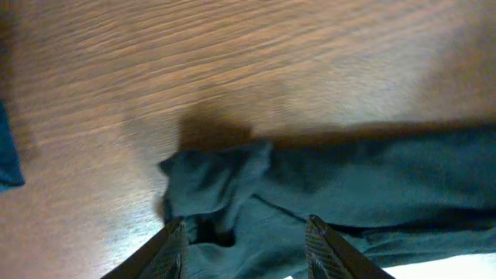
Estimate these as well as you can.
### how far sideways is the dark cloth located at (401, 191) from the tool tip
0.11m to the right.

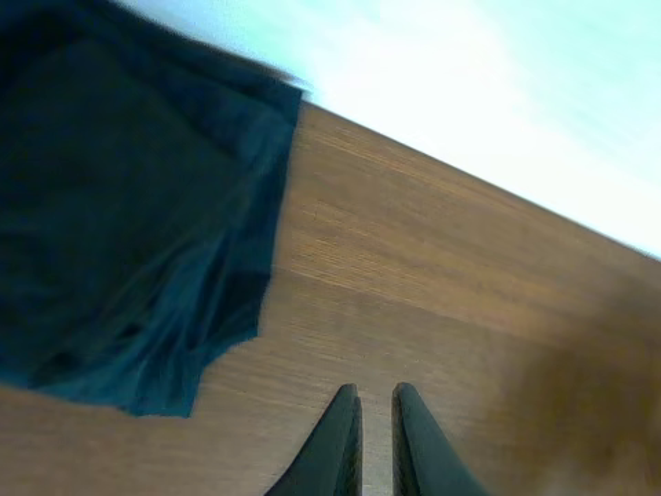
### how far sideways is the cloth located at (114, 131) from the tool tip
0.16m to the left.

